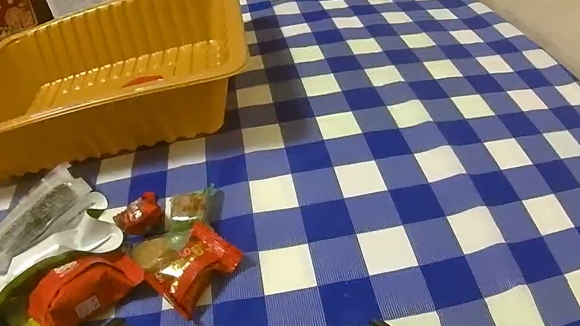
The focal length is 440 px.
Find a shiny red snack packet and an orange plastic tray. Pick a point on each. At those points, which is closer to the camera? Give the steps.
Shiny red snack packet: pixel (142, 214), depth ≈ 24.9 cm
Orange plastic tray: pixel (132, 72), depth ≈ 41.0 cm
Depths: 24.9 < 41.0
Answer: shiny red snack packet
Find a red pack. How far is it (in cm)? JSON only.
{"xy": [81, 287], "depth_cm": 21.4}
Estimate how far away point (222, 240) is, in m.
0.23
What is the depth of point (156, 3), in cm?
39.2
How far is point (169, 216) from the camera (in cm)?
24.8
